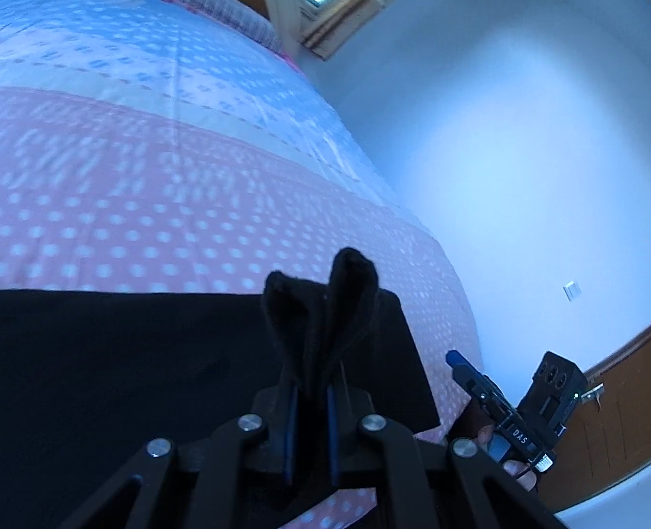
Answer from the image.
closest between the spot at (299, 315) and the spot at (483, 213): spot at (299, 315)
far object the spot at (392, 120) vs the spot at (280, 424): spot at (392, 120)
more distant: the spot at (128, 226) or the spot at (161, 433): spot at (128, 226)
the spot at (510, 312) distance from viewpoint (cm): 111.8
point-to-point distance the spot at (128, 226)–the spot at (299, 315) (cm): 17.1
